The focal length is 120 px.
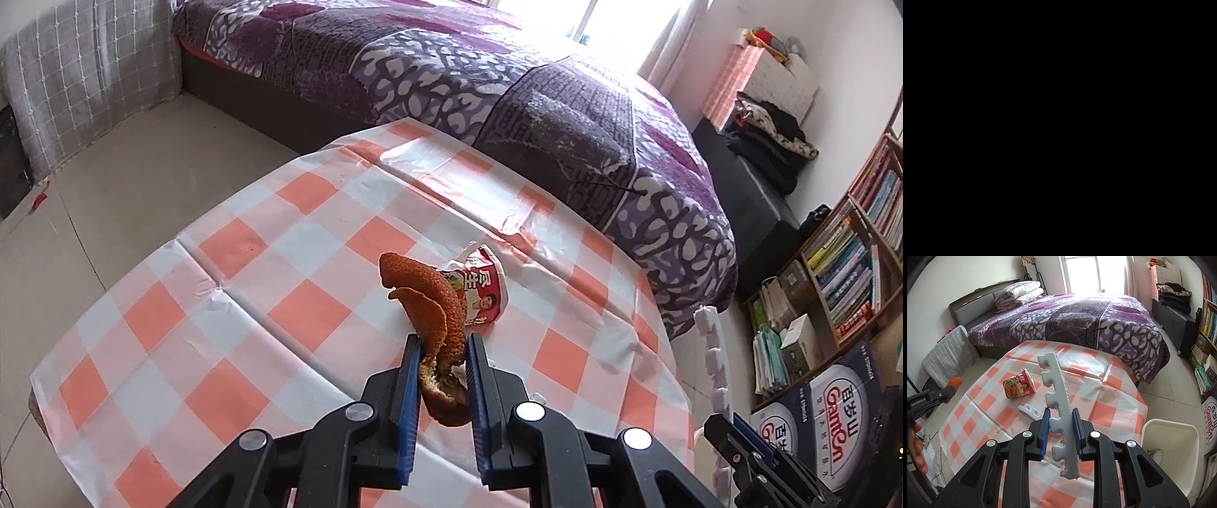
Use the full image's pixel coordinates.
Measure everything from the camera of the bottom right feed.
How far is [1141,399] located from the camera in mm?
293

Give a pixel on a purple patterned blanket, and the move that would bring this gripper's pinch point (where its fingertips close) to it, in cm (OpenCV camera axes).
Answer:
[1081,319], offset (8.3, -30.9, 33.6)

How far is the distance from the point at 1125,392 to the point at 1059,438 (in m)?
0.213

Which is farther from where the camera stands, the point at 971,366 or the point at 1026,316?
the point at 971,366

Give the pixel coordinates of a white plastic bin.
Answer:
(1170, 442)

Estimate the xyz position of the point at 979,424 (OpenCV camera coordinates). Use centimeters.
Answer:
(-24.9, 12.8, 28.4)

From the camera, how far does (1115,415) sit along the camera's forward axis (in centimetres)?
24.7

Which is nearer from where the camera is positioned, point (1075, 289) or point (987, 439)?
point (987, 439)

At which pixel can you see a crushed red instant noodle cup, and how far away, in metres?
(1019, 387), 0.317 metres

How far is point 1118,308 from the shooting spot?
559 millimetres

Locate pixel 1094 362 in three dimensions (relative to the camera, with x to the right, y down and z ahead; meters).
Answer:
(0.109, -0.066, 0.382)

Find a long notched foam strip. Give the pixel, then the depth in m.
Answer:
(1057, 399), 0.119 m

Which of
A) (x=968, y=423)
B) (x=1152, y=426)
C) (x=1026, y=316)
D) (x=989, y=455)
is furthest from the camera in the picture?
(x=1026, y=316)

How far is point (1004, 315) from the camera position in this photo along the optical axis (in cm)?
109.2

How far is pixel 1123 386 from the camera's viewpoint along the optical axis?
0.313 m

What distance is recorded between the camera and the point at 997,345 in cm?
81.1

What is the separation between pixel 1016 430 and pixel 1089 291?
2.700m

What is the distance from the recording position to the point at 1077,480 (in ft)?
0.554

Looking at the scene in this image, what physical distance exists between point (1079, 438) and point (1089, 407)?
20.6 centimetres

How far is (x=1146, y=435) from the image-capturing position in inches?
9.50

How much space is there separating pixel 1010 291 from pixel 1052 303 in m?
0.782
